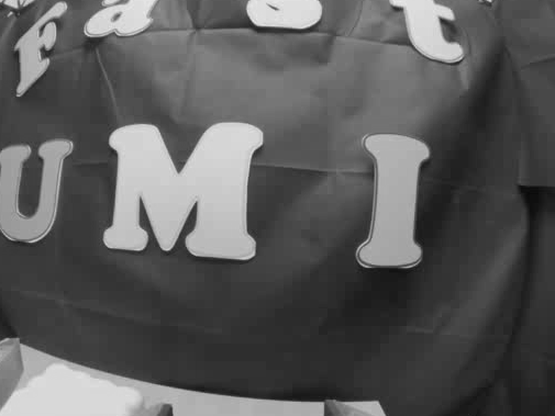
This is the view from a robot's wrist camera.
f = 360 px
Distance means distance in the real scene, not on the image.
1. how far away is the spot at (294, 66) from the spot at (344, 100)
153mm.
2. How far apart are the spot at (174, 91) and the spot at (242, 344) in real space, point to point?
712mm.
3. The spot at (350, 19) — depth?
834mm.
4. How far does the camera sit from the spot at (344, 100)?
815mm.
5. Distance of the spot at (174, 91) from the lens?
826mm.
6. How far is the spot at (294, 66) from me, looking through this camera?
824mm.
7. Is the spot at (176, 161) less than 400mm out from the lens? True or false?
False.
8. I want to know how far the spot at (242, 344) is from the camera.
782mm.
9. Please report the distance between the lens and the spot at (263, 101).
815mm.
